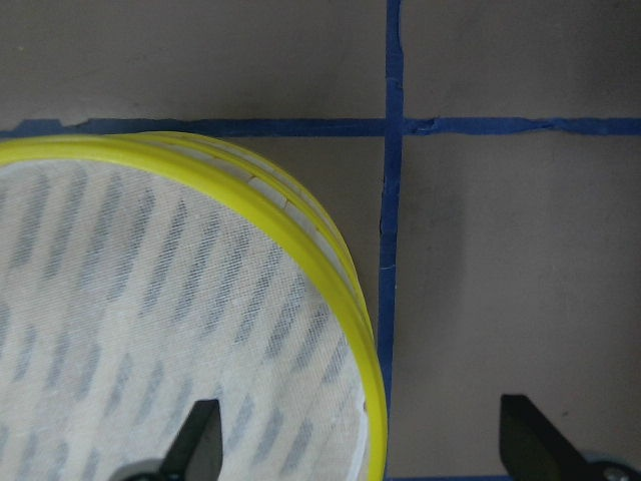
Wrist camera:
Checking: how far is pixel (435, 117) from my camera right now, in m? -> 0.264 metres
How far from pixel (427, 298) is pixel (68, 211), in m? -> 0.201 metres
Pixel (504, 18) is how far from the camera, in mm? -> 253 millimetres
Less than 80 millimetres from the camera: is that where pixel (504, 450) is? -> no
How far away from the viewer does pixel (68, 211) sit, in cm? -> 18.4 centimetres
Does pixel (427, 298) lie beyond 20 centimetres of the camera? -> yes
